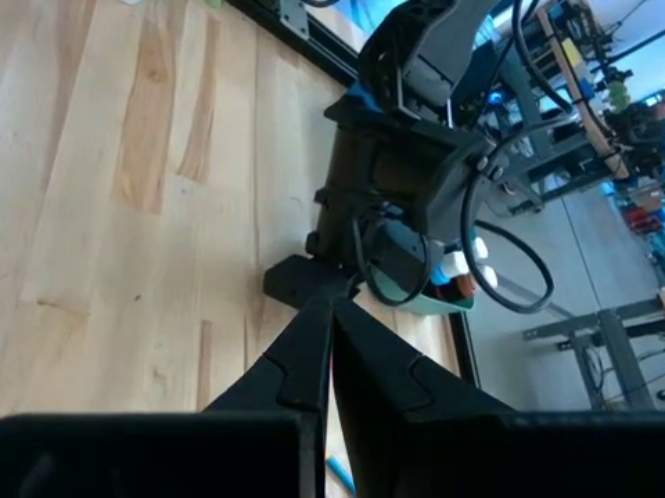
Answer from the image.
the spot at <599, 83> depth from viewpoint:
352.7 centimetres
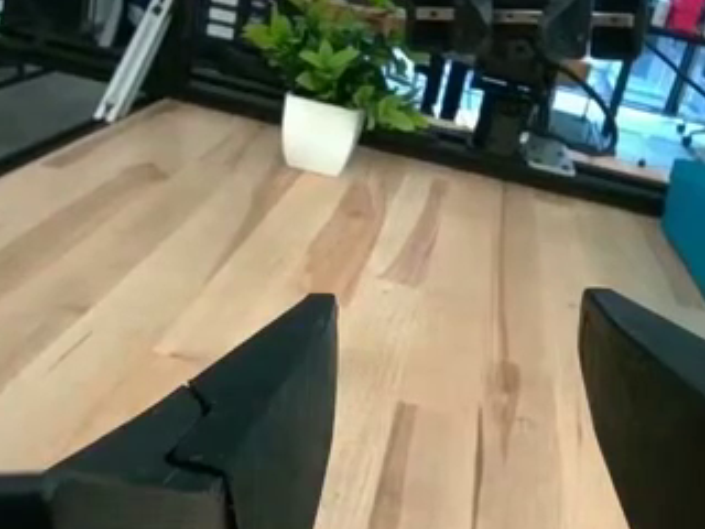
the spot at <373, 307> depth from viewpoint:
46.8 centimetres
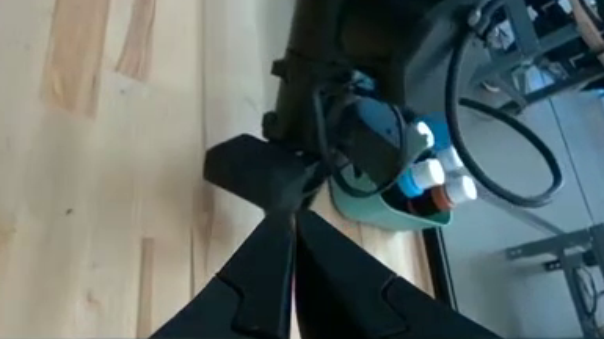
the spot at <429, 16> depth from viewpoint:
28.2 centimetres
